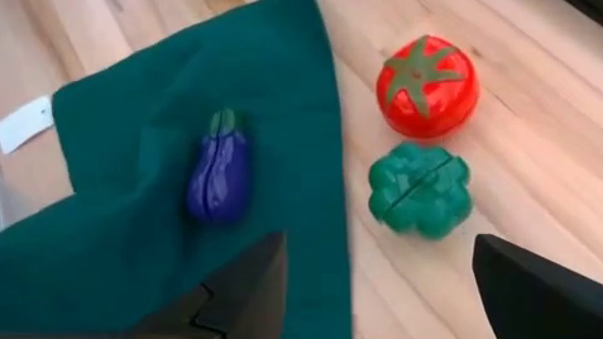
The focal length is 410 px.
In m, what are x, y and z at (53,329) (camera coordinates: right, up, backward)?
(-0.110, -0.072, -0.191)

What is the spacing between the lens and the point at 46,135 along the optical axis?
0.342 m

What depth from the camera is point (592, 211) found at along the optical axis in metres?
0.201

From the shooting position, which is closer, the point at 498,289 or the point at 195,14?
the point at 498,289

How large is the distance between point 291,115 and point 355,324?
0.136m

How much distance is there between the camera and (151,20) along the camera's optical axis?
1.182ft

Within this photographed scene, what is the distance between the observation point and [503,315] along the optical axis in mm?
89

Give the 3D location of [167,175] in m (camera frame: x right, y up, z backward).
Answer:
(-0.075, -0.003, -0.241)

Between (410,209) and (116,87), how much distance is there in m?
0.259

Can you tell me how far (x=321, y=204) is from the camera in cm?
24.3

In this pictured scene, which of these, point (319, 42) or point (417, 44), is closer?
point (417, 44)

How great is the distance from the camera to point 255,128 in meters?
0.278

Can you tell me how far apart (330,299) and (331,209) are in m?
0.051

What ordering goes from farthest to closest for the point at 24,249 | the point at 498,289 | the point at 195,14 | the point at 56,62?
the point at 56,62
the point at 195,14
the point at 24,249
the point at 498,289

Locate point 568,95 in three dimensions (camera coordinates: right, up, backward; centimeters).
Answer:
(15.7, 4.4, -22.9)

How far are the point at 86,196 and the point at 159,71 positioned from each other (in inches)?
5.25

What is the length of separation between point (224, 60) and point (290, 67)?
4.5 centimetres

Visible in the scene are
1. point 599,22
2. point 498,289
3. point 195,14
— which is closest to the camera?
point 498,289

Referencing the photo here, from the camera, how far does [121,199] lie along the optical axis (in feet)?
0.728

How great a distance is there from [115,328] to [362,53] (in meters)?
0.220

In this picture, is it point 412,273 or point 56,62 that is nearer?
point 412,273

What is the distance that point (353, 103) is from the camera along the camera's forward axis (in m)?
0.270

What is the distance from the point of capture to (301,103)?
27.4 centimetres
